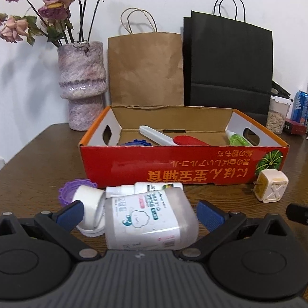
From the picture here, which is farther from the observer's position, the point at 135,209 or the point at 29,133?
the point at 29,133

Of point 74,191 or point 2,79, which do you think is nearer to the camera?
point 74,191

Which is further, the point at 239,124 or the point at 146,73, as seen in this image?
the point at 146,73

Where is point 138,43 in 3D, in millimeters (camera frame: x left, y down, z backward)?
(37, -301, -414)

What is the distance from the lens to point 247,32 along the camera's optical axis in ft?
1.145

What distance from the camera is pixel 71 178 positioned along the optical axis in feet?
0.894

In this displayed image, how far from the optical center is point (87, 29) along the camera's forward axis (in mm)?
420

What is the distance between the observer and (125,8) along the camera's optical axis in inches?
15.59

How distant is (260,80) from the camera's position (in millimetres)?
406

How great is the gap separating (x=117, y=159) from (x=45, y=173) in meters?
0.163

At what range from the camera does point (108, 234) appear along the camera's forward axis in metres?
0.141

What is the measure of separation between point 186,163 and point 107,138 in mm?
165

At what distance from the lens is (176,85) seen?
0.451 meters

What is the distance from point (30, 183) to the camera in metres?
0.250

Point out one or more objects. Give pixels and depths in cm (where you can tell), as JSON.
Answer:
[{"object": "big clear bottle", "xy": [148, 218]}, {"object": "purple cap", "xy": [67, 193], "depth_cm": 20.9}, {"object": "table", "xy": [23, 170], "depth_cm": 28.1}, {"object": "small white bottle", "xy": [158, 186]}]

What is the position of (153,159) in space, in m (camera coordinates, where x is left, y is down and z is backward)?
(0.001, 0.007, -0.229)

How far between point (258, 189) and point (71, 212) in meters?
0.252

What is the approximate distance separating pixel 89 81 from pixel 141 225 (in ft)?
1.253
